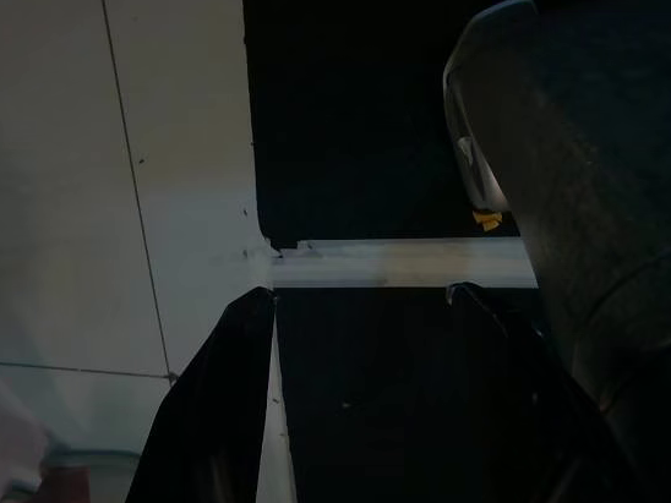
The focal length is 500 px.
[INFO] extra camera distance point (x=103, y=147) compared to point (x=211, y=464) (metres): 0.508
[INFO] viewer distance to point (x=238, y=96) (metres): 0.520
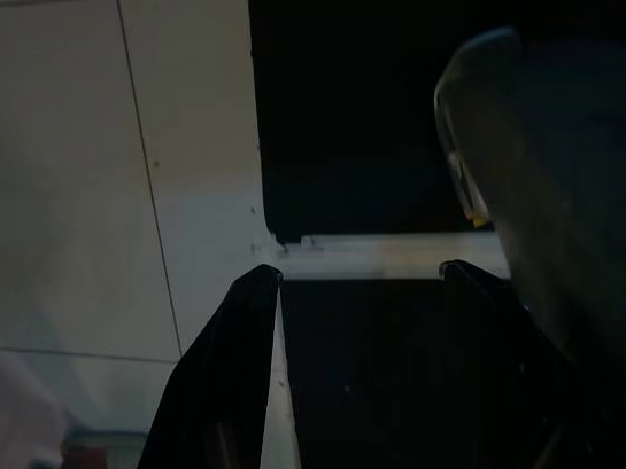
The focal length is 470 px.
[INFO] extra camera distance point (x=225, y=117) compared to point (x=599, y=301) (metres): 0.472
[INFO] viewer distance to point (x=601, y=295) (metres): 0.074
